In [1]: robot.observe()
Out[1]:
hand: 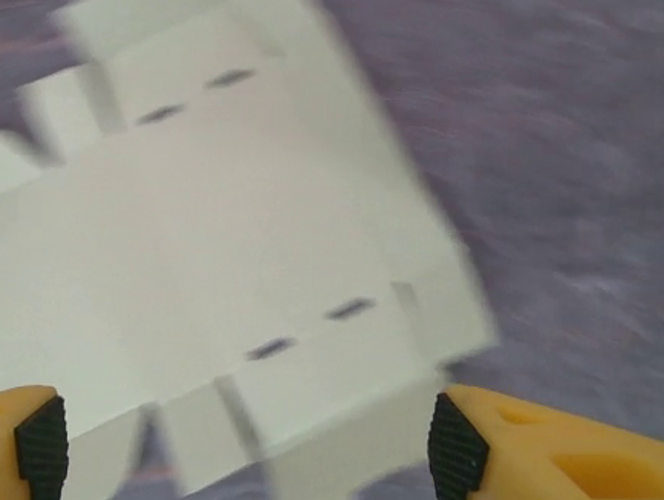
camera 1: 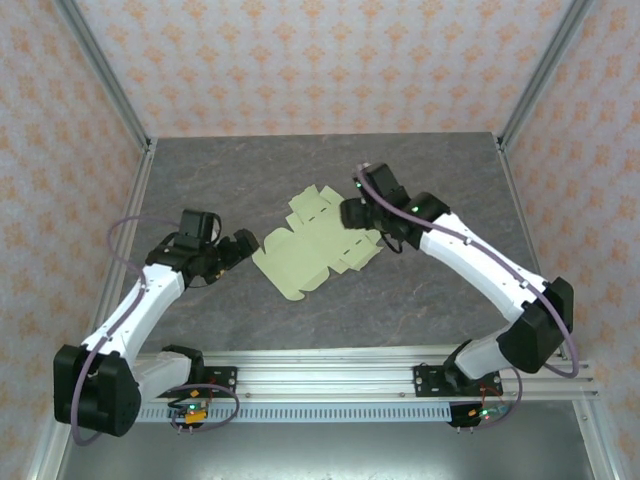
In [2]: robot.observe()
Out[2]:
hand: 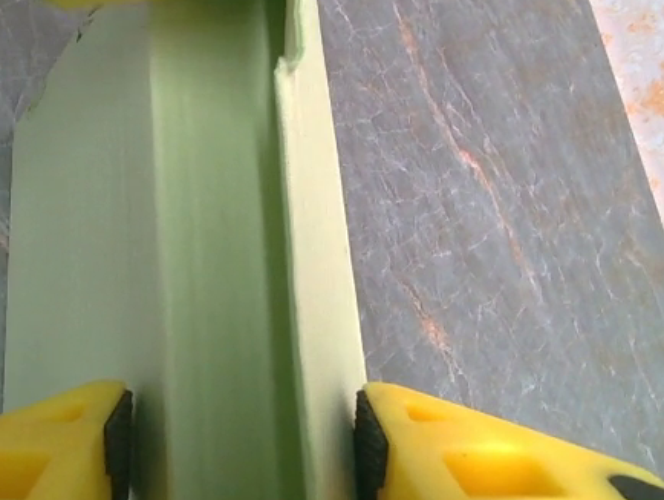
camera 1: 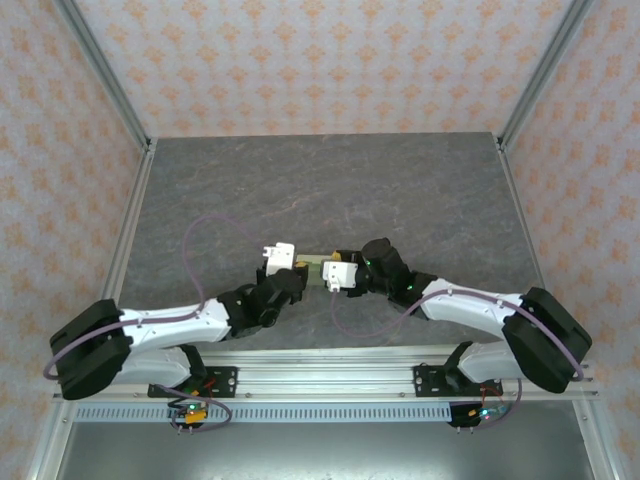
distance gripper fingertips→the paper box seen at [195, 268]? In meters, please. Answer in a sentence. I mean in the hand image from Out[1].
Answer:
The paper box seen at [195, 268] is located 0.229 metres from the end effector's fingertips.
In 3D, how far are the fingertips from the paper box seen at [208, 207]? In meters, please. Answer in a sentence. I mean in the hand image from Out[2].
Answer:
The distance separating the paper box seen at [208, 207] from the fingertips is 0.033 metres.
